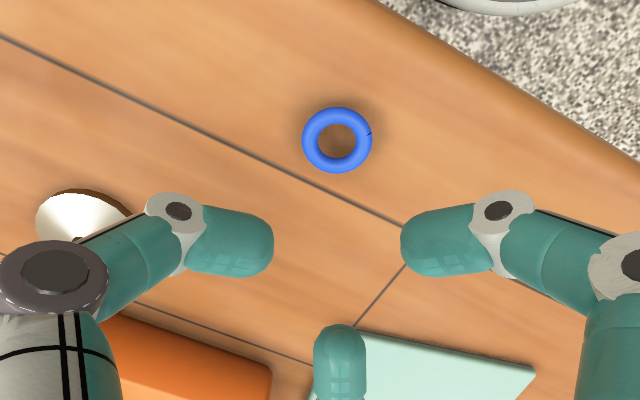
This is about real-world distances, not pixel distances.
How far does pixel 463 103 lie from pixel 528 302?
12.8cm

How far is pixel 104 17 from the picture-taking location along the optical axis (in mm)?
157

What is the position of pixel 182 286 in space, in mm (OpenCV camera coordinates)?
(-78, 49, 229)

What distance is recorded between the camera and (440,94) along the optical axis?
0.555ft

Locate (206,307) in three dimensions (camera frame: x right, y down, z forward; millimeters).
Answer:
(-66, 63, 237)

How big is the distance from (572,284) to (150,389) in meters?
0.216

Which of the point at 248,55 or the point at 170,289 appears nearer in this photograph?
the point at 248,55

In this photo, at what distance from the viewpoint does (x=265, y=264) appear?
0.097 m

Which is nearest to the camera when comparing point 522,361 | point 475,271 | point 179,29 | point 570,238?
point 570,238

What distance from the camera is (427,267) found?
92 millimetres

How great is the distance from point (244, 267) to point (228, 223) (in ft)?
0.036

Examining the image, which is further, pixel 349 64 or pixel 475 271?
pixel 349 64

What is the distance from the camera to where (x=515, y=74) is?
92.4 cm

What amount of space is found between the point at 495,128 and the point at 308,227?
0.323ft

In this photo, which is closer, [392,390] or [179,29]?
[179,29]

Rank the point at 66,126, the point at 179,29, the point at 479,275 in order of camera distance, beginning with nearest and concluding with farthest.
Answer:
the point at 179,29
the point at 66,126
the point at 479,275

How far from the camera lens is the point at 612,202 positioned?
19.4 centimetres

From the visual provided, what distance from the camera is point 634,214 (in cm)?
19.7

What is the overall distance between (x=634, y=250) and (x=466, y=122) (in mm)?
123

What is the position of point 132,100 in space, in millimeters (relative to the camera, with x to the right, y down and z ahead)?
(-80, -43, 174)

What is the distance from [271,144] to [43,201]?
120 millimetres

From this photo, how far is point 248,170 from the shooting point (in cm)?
19.0

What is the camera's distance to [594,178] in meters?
0.188
